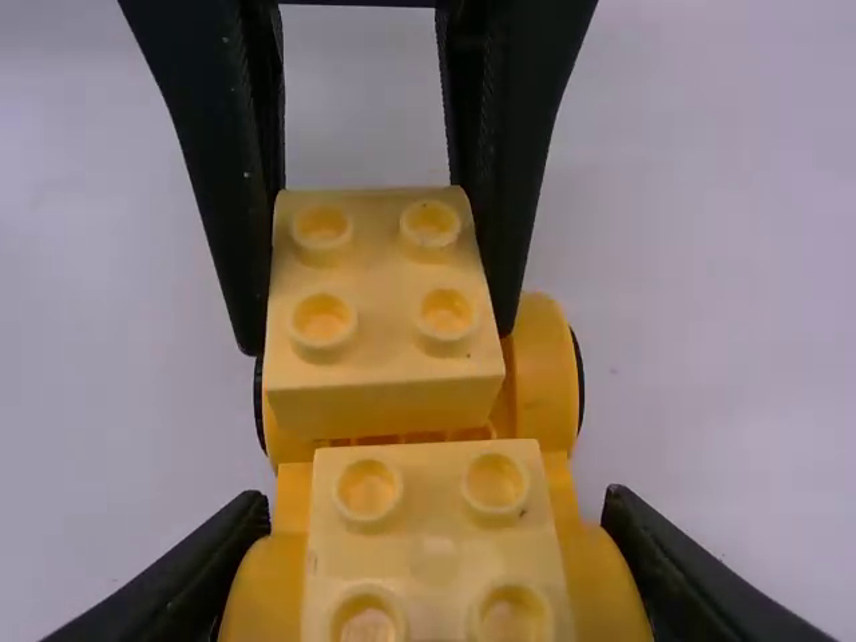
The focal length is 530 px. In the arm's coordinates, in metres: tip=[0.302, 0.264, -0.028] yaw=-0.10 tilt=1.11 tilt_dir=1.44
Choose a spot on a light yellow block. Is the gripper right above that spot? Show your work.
Light yellow block: pixel (432, 545)
Going straight down, the gripper lands at: (433, 519)
Offset right in the image ≈ -0.002 m
Offset up in the image ≈ -0.011 m
Image right, in the arm's axes = (cos(yaw), sin(yaw)) = (cos(-0.10), sin(-0.10)) = (0.995, -0.100)
Image up, in the arm's axes = (-sin(yaw), cos(yaw)) = (0.100, 0.995)
Move = offset right · image right + offset up · image up = -0.002 · (0.995, -0.100) + (-0.011) · (0.100, 0.995) = (-0.003, -0.011) m
New position = tip + move = (0.302, 0.264) + (-0.003, -0.011) = (0.299, 0.253) m
Length of the move = √((-0.003)² + (-0.011)²) = 0.011 m
Lined up (within 0.02 m)? 0.011 < 0.02, so yes
